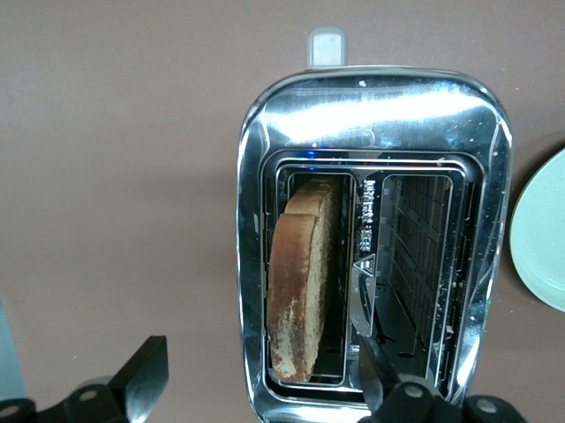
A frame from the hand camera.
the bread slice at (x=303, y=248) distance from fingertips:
5.0 cm
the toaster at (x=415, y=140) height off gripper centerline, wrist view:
10.0 cm up
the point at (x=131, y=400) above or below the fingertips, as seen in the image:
below
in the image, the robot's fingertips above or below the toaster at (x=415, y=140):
below
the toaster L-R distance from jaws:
7.8 cm to the right
